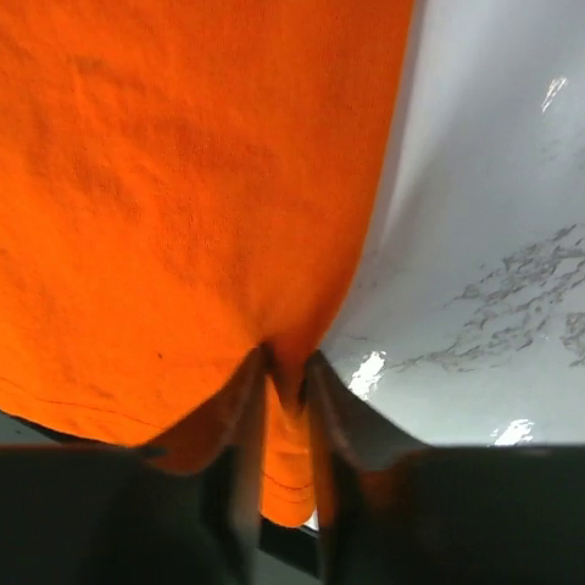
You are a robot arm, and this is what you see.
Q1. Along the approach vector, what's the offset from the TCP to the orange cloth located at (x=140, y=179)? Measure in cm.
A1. 2.6

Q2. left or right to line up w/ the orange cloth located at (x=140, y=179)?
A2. left

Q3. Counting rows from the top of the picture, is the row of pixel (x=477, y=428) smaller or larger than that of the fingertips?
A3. larger

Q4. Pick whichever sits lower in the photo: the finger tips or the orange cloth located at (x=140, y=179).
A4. the finger tips

